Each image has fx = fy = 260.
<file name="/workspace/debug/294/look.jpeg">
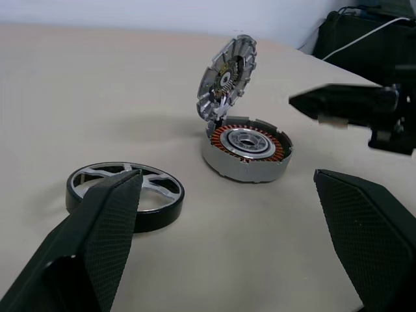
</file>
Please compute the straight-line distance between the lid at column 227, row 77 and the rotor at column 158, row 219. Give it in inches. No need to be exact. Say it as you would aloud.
six inches
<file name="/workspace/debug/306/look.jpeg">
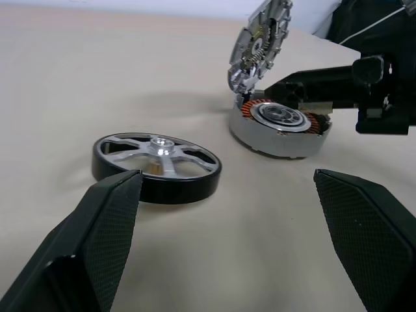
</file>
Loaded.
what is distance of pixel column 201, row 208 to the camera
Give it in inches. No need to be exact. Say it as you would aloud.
seven inches
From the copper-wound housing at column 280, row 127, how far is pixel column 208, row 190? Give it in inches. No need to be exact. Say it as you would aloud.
four inches
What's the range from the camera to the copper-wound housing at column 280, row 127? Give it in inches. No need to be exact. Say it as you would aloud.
nine inches
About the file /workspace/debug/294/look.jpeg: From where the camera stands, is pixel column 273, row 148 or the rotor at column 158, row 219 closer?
the rotor at column 158, row 219
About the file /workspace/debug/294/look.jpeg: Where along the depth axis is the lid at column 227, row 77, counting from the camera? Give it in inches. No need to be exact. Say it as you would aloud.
ten inches
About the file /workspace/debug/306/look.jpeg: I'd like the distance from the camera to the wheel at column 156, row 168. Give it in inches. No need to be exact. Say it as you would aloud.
six inches
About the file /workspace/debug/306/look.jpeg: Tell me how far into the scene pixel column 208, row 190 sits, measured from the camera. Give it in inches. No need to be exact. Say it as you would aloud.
six inches
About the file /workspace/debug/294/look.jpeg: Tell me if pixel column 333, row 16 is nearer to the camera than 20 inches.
no
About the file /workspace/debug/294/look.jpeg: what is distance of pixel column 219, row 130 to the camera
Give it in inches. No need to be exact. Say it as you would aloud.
eleven inches
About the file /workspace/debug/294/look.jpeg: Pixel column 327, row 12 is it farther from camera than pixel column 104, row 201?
yes
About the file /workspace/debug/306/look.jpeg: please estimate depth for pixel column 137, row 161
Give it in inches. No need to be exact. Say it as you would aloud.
seven inches
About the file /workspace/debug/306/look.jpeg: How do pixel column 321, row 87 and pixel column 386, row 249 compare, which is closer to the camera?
pixel column 386, row 249
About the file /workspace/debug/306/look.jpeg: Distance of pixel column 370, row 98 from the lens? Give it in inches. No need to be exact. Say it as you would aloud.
six inches
